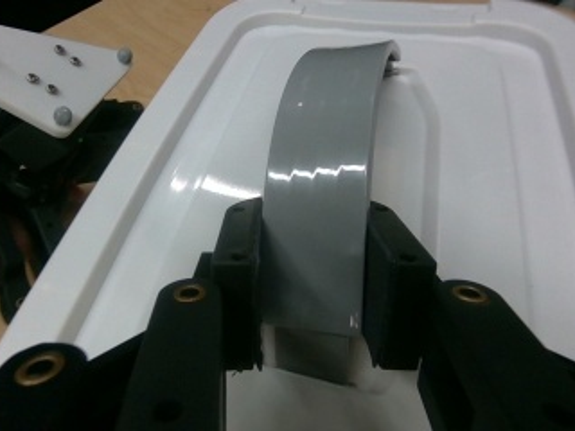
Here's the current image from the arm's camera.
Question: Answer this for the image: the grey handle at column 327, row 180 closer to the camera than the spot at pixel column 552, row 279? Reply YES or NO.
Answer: YES.

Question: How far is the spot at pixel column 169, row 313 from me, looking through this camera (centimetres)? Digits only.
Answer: 6.3

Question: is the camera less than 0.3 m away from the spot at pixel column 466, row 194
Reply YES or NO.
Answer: YES.

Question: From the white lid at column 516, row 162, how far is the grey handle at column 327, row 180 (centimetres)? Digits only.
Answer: 11.3

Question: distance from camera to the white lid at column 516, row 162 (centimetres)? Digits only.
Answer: 16.7

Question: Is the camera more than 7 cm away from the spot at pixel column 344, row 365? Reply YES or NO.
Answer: YES.

